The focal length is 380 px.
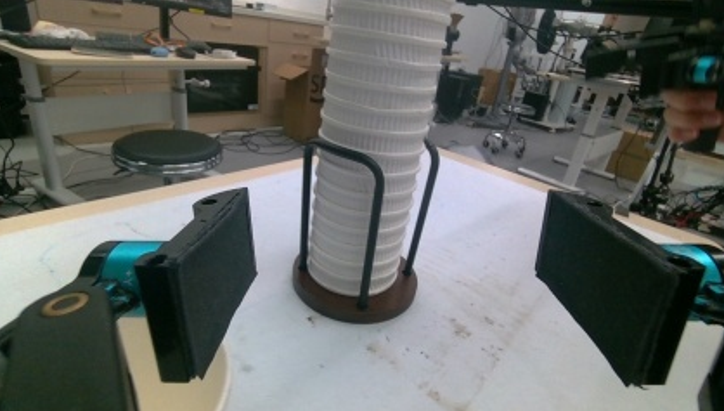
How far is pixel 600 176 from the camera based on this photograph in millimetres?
3020

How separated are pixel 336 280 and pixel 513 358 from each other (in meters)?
0.142

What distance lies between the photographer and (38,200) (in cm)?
152.5

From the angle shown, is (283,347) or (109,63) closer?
(283,347)

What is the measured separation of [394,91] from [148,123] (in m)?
1.943

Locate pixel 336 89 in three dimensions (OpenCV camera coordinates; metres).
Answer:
(-0.016, -0.075, 0.243)

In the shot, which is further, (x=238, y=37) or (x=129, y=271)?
(x=238, y=37)

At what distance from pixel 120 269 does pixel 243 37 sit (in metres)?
2.846

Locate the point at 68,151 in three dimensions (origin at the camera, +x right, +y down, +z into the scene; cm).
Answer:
(-160.4, -29.3, 203.8)

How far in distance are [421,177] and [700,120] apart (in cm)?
33.9

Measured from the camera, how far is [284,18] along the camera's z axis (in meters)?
2.720

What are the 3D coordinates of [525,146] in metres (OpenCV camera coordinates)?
(1.562, -0.563, 3.579)

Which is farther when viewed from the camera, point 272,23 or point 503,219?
point 272,23

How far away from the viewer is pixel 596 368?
27.6 cm

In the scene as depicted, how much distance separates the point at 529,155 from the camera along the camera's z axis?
329.2 cm

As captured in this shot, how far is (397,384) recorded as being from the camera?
0.790ft

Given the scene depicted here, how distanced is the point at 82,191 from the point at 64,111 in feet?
1.201

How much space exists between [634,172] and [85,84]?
144.16 inches

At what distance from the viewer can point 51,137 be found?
1.432 m

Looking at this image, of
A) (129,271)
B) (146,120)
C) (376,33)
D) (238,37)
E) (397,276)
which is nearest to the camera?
(129,271)

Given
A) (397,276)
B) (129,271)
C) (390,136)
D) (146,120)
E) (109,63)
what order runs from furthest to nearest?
1. (146,120)
2. (109,63)
3. (397,276)
4. (390,136)
5. (129,271)

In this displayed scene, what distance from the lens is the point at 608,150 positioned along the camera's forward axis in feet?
9.314

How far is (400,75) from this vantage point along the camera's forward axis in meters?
0.227
